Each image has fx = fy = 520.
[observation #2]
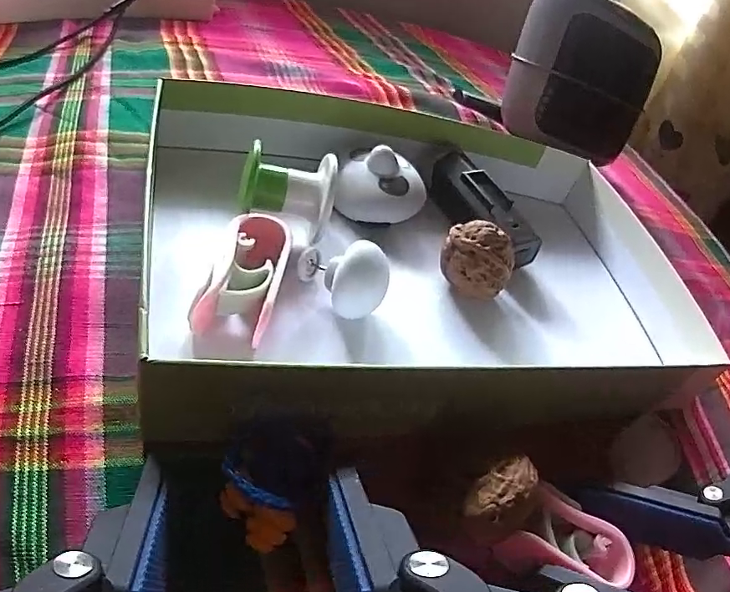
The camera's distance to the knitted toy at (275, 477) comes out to 118 mm.
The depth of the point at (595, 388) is 161 mm.
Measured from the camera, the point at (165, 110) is 196 mm away.
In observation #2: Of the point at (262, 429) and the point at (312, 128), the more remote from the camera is the point at (312, 128).
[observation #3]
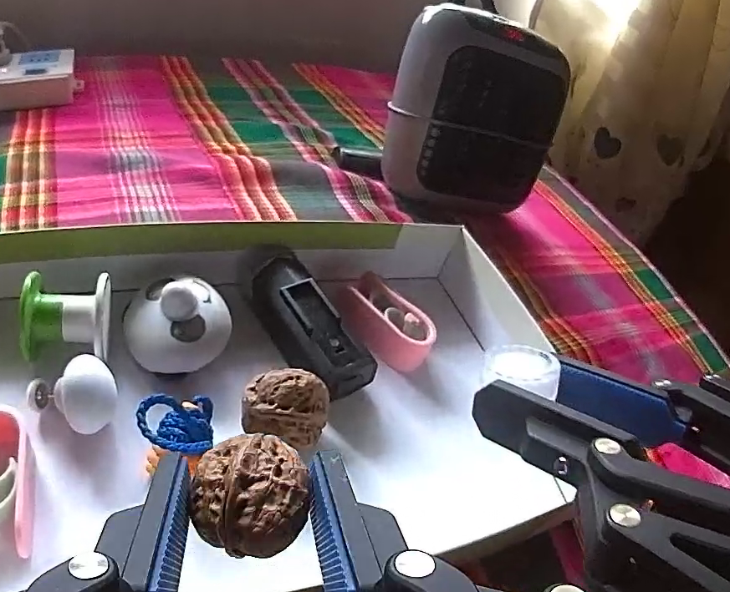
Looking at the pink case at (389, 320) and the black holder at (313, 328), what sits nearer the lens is the black holder.
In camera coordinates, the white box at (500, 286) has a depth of 238 mm.
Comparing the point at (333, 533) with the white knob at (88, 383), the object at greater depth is the white knob at (88, 383).
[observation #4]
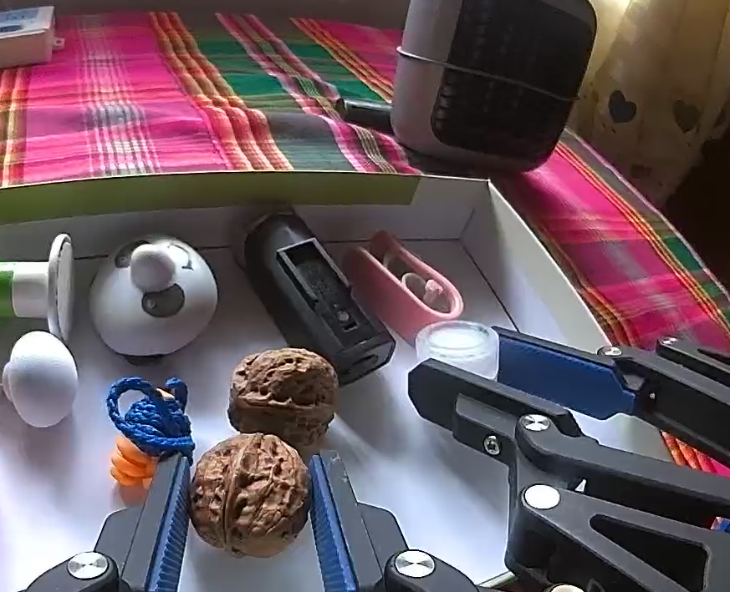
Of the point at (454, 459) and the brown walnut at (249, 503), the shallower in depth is the brown walnut at (249, 503).
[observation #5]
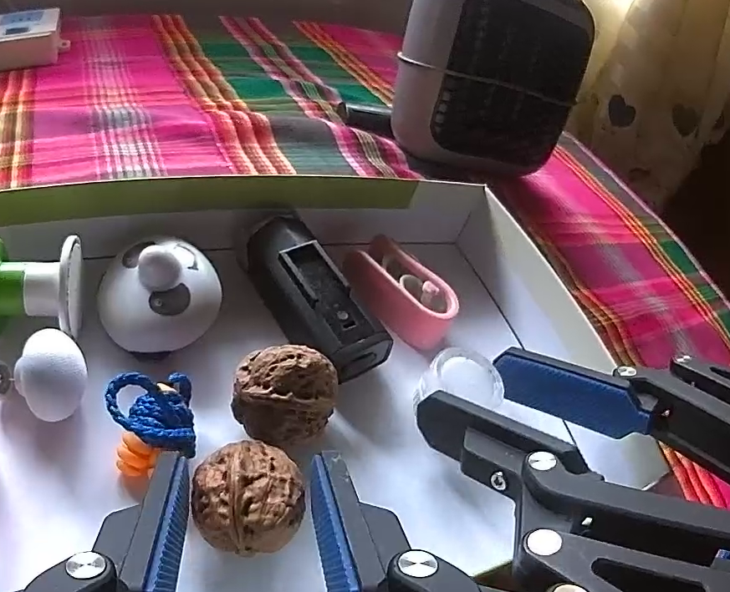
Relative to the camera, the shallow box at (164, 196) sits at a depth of 167 mm.
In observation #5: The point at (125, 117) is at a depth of 251 mm.
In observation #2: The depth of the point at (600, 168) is 405 mm.
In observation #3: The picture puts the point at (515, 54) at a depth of 280 mm.
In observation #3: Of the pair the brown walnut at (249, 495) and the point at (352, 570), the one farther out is the brown walnut at (249, 495).
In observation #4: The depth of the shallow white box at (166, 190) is 161 mm.
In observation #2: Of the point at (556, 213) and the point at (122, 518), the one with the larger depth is the point at (556, 213).
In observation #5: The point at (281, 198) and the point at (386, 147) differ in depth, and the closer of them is the point at (281, 198).
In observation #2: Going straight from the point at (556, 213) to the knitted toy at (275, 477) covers 240 mm.
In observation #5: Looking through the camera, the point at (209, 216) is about 180 mm away.
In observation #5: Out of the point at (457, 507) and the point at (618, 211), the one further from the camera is the point at (618, 211).
